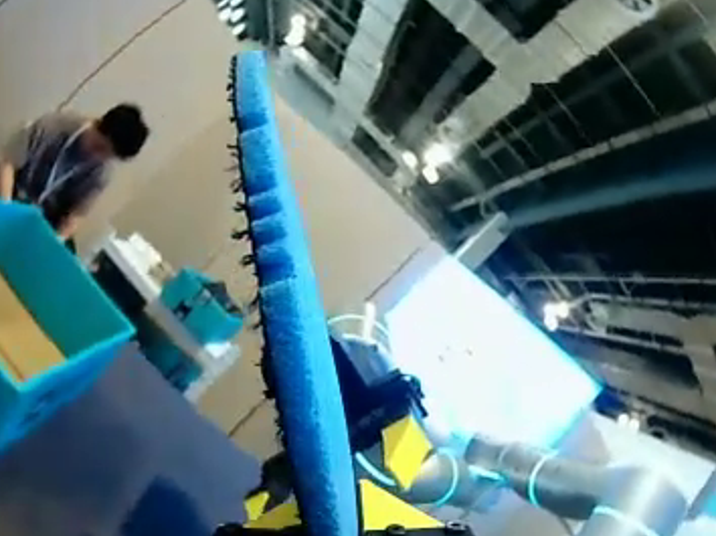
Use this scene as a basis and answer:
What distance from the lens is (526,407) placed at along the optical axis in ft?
5.83

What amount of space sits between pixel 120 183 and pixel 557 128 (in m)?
4.59

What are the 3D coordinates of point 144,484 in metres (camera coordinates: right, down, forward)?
(-0.329, 0.322, 0.534)

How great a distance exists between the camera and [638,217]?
4.38 m

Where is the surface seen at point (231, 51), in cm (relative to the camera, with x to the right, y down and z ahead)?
(-76.0, -135.3, 232.1)

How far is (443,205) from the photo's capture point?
719.5cm

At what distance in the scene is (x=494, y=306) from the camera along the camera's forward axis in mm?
2023

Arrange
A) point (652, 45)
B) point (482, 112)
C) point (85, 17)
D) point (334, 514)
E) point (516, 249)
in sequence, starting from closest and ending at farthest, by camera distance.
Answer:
1. point (334, 514)
2. point (85, 17)
3. point (652, 45)
4. point (482, 112)
5. point (516, 249)

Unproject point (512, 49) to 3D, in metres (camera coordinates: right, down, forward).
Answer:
(1.554, -2.263, 3.760)

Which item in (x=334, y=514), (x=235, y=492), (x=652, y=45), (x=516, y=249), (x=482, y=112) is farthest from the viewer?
(x=516, y=249)

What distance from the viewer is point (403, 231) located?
2.46 metres

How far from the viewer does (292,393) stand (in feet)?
0.20

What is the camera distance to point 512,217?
6133 millimetres

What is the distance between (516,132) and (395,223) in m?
3.60

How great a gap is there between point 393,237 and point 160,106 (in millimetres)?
1602

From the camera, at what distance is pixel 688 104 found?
2.95 m

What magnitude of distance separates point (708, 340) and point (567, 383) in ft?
14.78

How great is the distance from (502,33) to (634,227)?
9.313ft

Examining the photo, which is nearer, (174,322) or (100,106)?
(174,322)

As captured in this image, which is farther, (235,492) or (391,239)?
(391,239)

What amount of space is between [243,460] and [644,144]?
469.1cm

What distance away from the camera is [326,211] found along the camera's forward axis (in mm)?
2463

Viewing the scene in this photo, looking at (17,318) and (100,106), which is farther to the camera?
(100,106)
